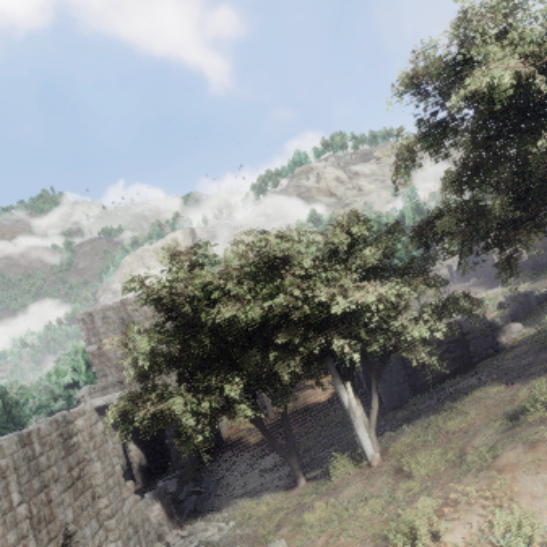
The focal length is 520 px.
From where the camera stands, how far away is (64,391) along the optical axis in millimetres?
46848

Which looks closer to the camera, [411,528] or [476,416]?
[411,528]

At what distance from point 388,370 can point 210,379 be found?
10.4 metres

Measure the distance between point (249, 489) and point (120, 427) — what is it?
7164 mm

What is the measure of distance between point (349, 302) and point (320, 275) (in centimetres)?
233

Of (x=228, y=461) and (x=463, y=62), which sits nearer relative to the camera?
(x=463, y=62)

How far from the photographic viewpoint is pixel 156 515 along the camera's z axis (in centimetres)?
2024

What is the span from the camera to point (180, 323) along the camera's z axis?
58.9ft

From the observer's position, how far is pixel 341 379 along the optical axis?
1809 cm

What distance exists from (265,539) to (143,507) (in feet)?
20.0

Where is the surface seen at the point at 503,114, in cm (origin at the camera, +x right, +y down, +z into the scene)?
(682, -459, 1527)

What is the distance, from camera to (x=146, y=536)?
18.8 meters

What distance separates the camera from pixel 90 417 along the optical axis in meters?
17.1

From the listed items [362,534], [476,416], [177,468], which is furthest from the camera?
[177,468]

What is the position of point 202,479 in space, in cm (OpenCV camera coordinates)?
(-355, 1053, 2571)

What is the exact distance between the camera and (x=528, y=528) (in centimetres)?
1032

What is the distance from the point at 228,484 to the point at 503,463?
51.2 ft

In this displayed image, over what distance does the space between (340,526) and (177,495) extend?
12.4 metres

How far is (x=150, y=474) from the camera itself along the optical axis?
3059 cm

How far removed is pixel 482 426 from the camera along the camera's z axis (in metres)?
15.6

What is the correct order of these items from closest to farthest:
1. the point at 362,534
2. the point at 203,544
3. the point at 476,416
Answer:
the point at 362,534 < the point at 476,416 < the point at 203,544

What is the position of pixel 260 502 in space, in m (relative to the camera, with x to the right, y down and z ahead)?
(-0.49, 9.28, 20.18)

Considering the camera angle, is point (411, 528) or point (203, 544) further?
point (203, 544)
